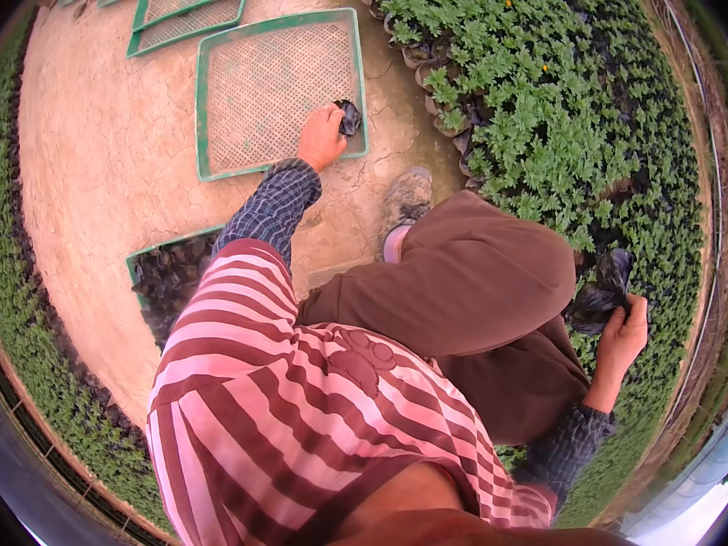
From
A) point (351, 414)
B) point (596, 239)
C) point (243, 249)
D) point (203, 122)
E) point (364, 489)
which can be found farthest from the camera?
point (596, 239)

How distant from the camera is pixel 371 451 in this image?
16.5 centimetres

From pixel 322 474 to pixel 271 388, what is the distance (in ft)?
0.205

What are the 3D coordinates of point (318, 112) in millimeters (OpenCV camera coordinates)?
(-91, -320, 488)

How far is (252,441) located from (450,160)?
0.688 m

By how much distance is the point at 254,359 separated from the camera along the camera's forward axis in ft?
0.527

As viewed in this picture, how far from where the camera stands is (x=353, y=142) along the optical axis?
0.603 m

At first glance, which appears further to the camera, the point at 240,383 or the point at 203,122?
the point at 203,122

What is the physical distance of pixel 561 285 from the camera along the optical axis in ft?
0.740

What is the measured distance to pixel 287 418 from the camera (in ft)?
0.500

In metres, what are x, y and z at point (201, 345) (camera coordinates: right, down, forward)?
(-0.102, 0.045, 0.151)

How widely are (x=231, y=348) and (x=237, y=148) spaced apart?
60.2cm

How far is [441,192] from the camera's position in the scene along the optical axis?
65.7 centimetres

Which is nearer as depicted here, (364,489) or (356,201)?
(364,489)

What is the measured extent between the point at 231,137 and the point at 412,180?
18.00 inches

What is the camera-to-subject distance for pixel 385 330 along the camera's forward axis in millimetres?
313

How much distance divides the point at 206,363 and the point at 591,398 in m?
0.452

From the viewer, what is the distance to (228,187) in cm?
63.5

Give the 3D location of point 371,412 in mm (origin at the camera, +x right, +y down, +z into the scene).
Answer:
(6, 105, 194)

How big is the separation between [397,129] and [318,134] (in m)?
0.226

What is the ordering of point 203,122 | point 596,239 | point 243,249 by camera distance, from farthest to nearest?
point 596,239, point 203,122, point 243,249

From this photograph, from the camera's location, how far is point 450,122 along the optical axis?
20.78 inches

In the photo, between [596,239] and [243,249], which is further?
[596,239]
